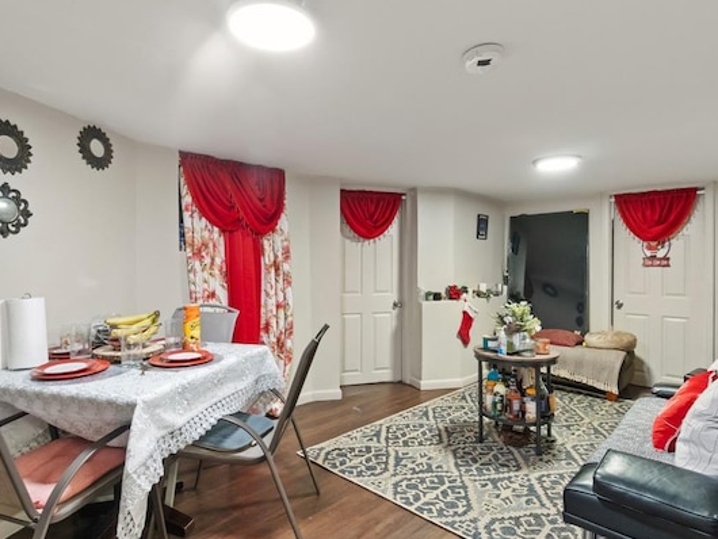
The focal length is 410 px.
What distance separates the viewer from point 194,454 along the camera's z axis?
181cm

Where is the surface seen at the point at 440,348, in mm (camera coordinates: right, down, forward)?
(880, 856, 4464)

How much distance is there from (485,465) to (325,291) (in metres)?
2.05

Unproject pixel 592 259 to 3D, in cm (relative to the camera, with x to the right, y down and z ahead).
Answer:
(273, -12, 490)

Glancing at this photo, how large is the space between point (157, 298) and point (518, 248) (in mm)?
4343

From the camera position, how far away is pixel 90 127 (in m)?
2.46

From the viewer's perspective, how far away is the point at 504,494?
2.37 meters

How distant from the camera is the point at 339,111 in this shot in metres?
2.30

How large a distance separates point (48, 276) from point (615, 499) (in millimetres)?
2868

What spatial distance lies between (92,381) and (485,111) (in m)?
2.33

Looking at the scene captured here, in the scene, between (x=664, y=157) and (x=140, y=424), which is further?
(x=664, y=157)

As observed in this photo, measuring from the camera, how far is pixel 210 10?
1394mm

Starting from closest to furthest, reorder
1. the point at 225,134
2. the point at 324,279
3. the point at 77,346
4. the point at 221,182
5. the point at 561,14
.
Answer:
the point at 561,14 → the point at 77,346 → the point at 225,134 → the point at 221,182 → the point at 324,279

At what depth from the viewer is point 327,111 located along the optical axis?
230 cm

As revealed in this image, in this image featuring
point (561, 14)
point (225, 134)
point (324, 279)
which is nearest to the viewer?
point (561, 14)

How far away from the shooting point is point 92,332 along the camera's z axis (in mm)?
2219

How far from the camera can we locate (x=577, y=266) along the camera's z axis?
501 cm

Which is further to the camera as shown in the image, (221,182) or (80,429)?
(221,182)

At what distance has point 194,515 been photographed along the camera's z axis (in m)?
2.17

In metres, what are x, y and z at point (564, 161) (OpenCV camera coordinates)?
(1.60, -0.84, 3.28)

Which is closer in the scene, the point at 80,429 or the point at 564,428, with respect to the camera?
the point at 80,429

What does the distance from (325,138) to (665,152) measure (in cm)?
253

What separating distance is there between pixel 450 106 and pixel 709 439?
1896 mm
